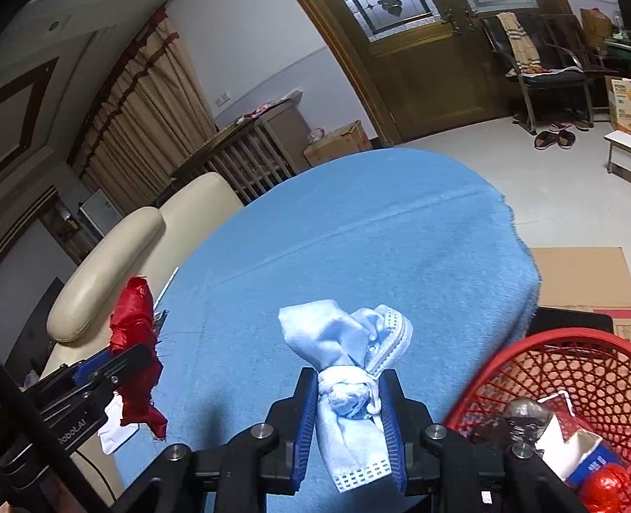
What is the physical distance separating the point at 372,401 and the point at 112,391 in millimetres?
152

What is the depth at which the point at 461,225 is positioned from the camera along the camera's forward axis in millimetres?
304

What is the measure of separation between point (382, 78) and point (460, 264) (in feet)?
8.135

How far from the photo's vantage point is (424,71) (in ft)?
6.505

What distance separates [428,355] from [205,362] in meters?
0.313

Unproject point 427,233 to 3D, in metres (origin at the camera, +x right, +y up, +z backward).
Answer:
(0.132, 0.030, -0.328)

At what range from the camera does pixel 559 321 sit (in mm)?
295

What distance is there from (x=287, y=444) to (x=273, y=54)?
284.7 centimetres

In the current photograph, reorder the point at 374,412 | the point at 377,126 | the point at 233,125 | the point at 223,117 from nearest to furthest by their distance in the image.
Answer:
the point at 374,412 < the point at 233,125 < the point at 377,126 < the point at 223,117

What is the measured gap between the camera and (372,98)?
2256 mm

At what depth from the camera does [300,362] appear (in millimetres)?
280

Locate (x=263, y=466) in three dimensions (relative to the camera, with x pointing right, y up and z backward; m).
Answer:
(-0.015, -0.054, -0.061)

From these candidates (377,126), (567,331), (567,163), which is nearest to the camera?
(567,331)

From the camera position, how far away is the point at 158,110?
2629mm

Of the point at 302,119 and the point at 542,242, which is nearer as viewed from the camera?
the point at 542,242

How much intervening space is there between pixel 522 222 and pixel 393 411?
1.313m

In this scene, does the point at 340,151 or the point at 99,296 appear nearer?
the point at 99,296

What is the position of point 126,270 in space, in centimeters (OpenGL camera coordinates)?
(-55.4, -1.9, -71.9)

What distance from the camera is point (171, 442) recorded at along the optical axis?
28.9 centimetres

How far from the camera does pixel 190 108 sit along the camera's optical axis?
2.605 metres

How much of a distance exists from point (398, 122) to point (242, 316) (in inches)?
98.98

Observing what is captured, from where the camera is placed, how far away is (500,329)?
0.203 metres

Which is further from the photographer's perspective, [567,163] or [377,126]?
[377,126]
